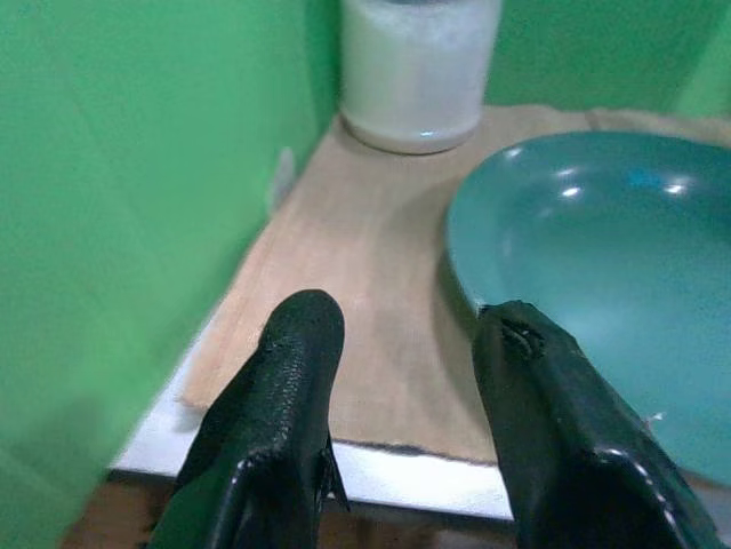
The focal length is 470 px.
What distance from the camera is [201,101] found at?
0.206 meters

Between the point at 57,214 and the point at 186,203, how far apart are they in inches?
2.49

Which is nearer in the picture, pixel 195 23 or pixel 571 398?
pixel 571 398

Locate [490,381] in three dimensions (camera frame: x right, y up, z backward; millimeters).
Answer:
(23, -21, -90)

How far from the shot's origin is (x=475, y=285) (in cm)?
21.2

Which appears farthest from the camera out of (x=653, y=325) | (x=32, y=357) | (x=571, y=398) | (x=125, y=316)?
(x=653, y=325)

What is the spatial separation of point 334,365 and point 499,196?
21.6 centimetres

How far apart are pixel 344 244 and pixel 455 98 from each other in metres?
0.140

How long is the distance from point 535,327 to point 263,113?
22.1 cm

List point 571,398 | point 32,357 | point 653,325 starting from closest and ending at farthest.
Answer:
point 571,398, point 32,357, point 653,325

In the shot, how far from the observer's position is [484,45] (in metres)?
0.318

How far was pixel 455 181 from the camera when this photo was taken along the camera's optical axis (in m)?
0.326

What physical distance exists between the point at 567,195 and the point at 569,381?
255 millimetres

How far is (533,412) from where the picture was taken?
0.069m

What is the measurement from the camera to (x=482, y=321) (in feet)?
0.313

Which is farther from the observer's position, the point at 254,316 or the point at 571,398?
the point at 254,316

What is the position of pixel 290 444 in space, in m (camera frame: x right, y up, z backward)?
(-0.010, -0.022, -0.060)

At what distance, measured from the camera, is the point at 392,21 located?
0.967 ft

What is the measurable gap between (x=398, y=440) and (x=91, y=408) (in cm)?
11.6

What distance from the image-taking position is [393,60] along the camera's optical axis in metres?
0.310

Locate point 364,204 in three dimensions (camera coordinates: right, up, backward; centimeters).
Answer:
(-0.3, 4.5, -30.6)

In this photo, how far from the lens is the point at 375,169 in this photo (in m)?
0.334

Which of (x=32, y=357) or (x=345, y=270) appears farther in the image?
(x=345, y=270)
